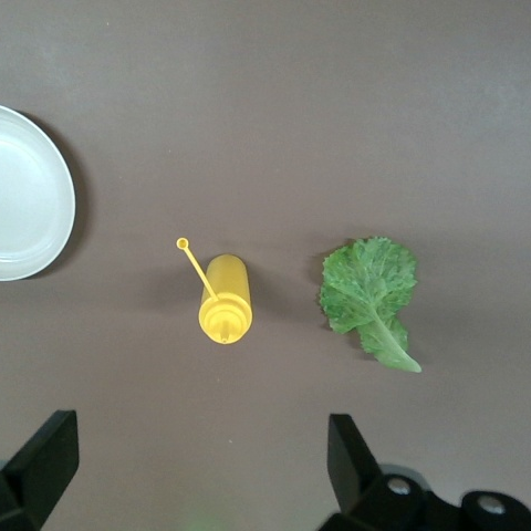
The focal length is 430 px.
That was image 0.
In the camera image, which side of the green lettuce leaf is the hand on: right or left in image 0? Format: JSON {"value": "left"}
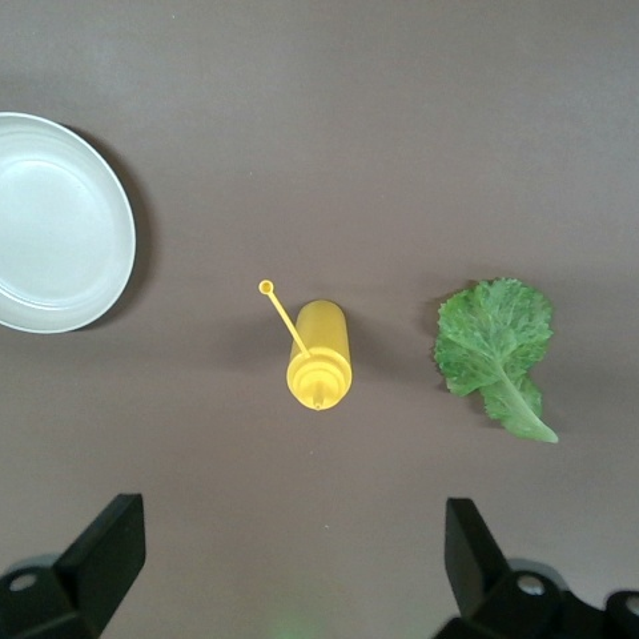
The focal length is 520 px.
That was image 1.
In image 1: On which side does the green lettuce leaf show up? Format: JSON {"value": "right"}
